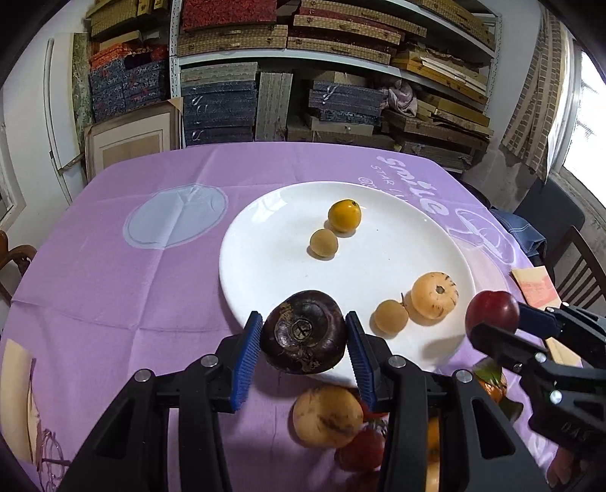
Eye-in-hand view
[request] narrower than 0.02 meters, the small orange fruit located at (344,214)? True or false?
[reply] False.
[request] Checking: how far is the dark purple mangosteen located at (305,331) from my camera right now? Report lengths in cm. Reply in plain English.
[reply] Looking through the camera, the dark purple mangosteen located at (305,331) is about 10.8 centimeters away.
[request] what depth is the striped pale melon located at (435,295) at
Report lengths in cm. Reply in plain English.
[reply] The camera sees the striped pale melon located at (435,295) at a depth of 17.8 centimeters.
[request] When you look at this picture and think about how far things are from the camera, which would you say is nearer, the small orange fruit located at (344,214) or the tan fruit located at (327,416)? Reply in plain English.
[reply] Weighing the small orange fruit located at (344,214) against the tan fruit located at (327,416) for camera distance, the nearer is the tan fruit.
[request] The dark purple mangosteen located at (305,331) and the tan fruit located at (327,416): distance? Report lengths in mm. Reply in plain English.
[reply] The Euclidean distance from the dark purple mangosteen located at (305,331) to the tan fruit located at (327,416) measures 56 millimeters.
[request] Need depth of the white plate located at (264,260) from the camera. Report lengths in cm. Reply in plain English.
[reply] The white plate located at (264,260) lies at roughly 22.8 centimeters from the camera.
